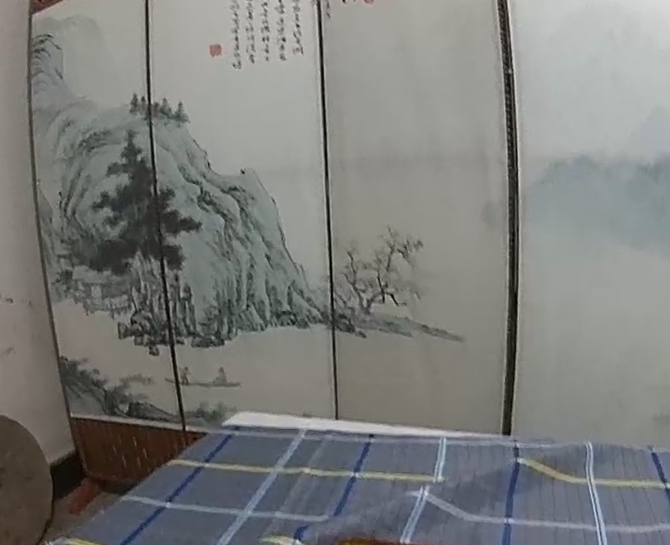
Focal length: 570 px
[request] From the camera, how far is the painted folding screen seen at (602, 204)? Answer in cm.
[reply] 96.7 cm.
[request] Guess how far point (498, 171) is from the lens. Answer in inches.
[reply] 41.2 in.
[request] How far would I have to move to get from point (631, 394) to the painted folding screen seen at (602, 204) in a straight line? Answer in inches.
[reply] 14.6 in.
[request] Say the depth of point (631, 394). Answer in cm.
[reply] 98.2 cm.
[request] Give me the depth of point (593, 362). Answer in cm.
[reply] 100.4 cm.
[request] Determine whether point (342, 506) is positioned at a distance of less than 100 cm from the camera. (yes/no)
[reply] Yes.
